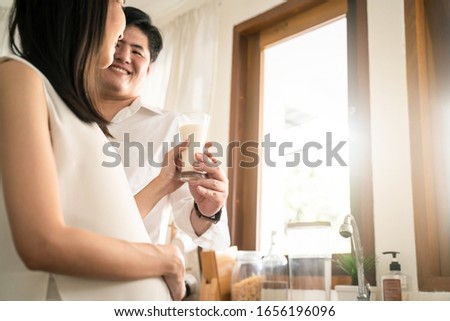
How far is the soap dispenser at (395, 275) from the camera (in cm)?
106.9
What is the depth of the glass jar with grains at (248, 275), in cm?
137.8
